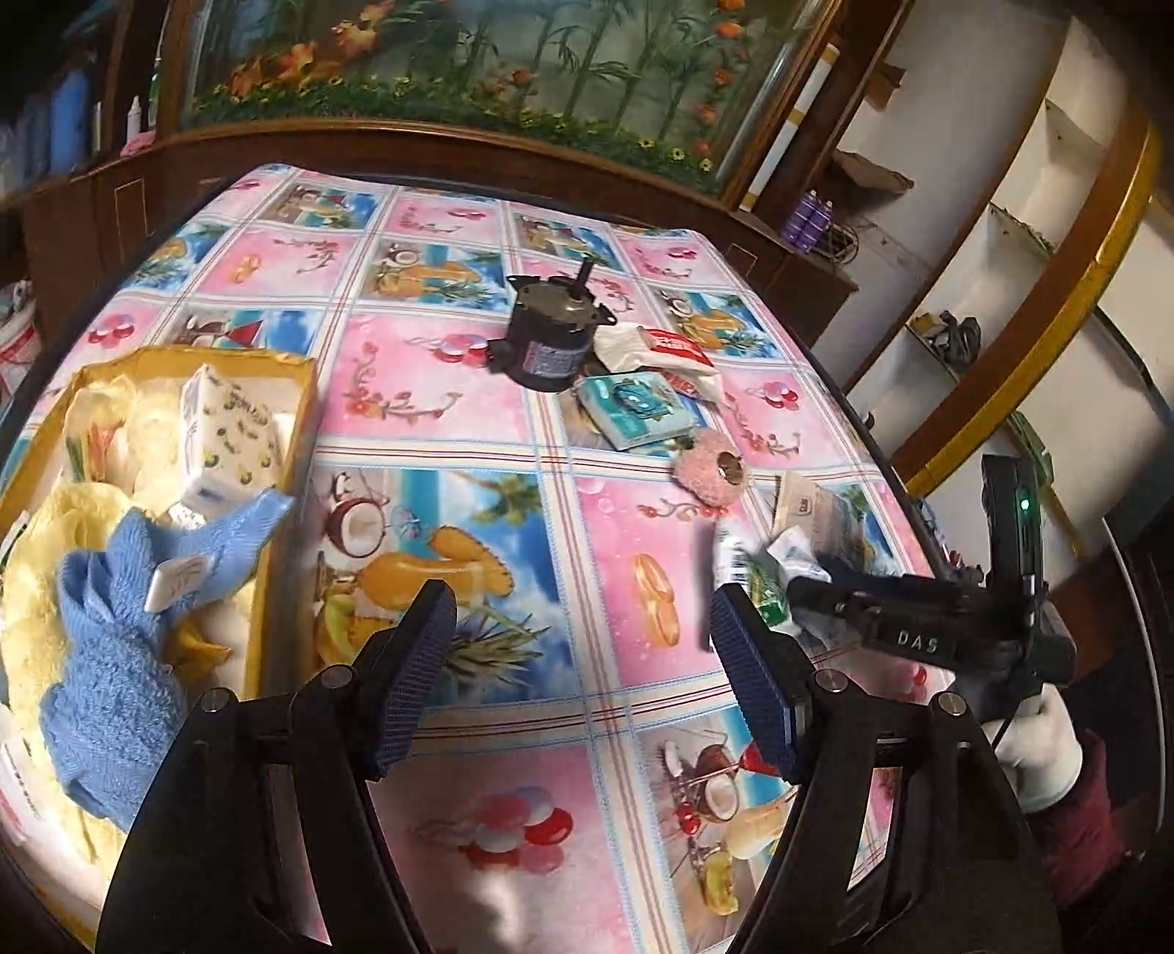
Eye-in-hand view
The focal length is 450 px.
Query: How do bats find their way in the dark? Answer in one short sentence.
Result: Many bats make high-pitched calls and listen for the echoes.
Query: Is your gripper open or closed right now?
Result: Open, holding nothing
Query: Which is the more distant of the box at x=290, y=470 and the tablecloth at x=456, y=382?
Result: tablecloth
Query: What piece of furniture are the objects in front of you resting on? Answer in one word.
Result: Table
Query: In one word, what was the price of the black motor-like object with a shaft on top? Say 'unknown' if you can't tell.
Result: Unknown
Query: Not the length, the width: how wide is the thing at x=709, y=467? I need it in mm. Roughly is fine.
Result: 47
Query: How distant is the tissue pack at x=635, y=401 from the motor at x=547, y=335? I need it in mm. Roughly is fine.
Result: 76
